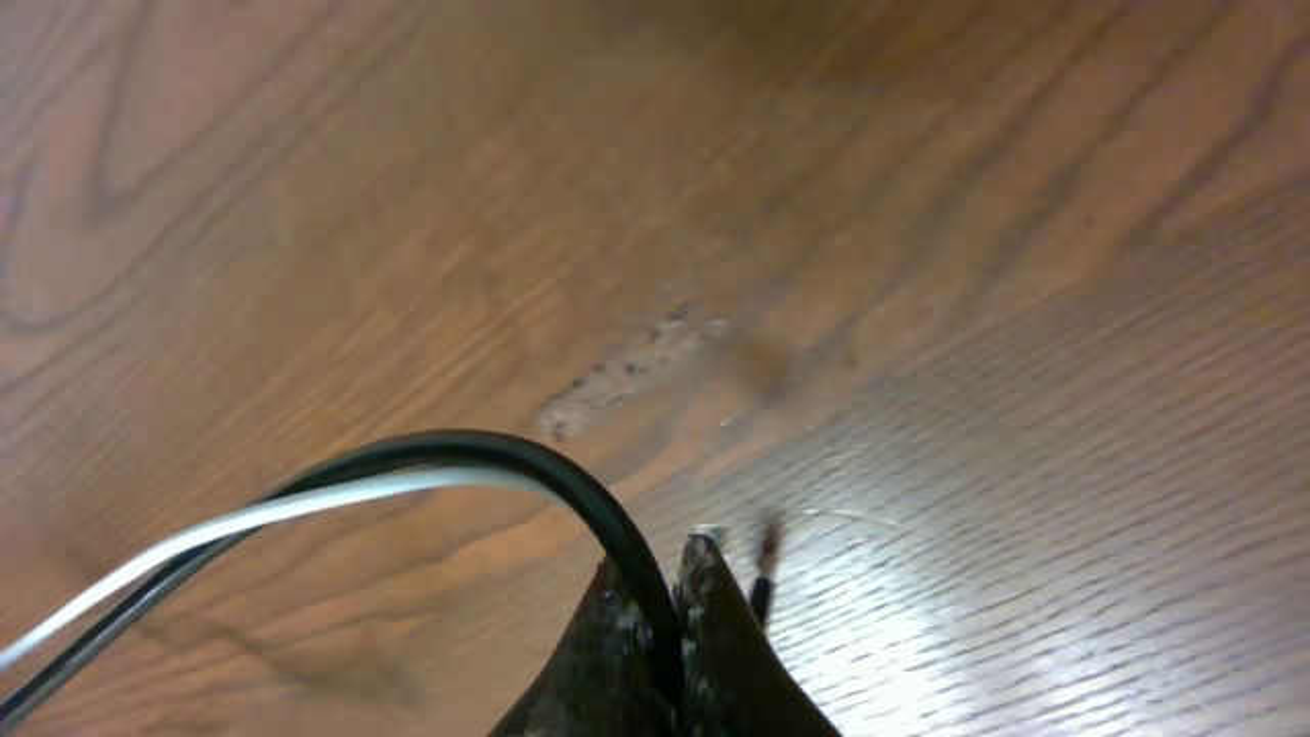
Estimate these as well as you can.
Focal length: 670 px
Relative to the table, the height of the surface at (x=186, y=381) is 0.0 cm.
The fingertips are 13.4 cm off the table.
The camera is 21.5 cm above the table.
